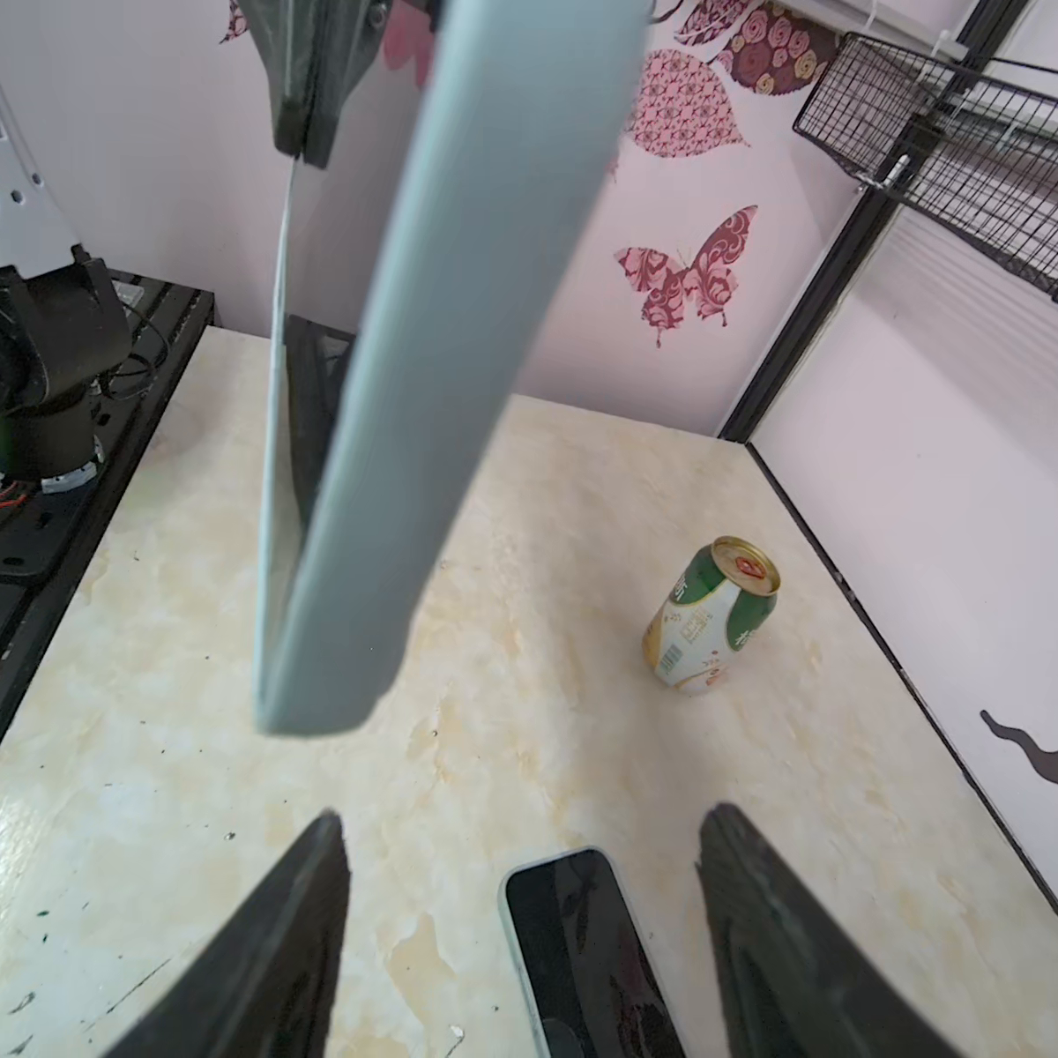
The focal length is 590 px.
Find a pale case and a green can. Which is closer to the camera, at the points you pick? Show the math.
Pale case: at (570, 953), depth ≈ 31.7 cm
Green can: at (711, 613), depth ≈ 42.8 cm
Compare the depths: 31.7 < 42.8
Answer: pale case
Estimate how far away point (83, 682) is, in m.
0.341
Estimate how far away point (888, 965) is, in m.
0.377
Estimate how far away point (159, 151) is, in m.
0.601
